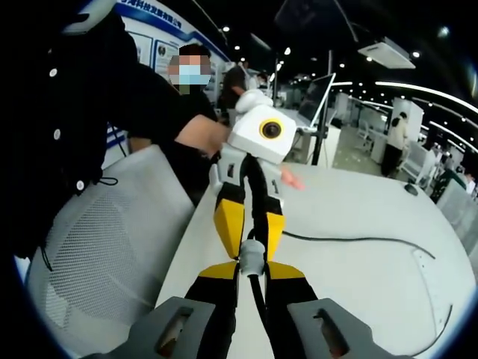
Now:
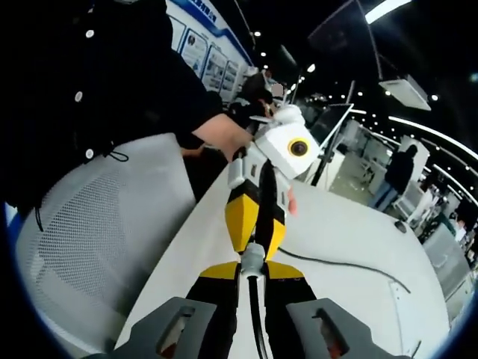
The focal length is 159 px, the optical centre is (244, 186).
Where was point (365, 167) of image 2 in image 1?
[363, 137]
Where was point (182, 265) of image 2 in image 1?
[191, 272]
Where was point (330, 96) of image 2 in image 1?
[313, 74]
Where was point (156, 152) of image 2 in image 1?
[144, 166]
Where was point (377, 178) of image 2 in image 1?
[377, 145]
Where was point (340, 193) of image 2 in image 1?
[343, 167]
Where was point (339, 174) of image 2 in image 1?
[339, 149]
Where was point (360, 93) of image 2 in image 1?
[342, 65]
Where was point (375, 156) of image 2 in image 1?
[370, 124]
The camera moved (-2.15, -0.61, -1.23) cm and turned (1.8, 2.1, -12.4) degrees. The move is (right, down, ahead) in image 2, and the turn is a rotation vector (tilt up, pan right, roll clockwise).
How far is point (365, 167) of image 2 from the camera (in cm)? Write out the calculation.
Match in image 1: (363, 137)
Lens distortion: too large to triangulate
Depth ≈ 372.0 cm
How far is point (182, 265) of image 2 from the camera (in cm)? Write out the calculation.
Match in image 1: (191, 272)
Lens distortion: too large to triangulate
Depth ≈ 22.9 cm
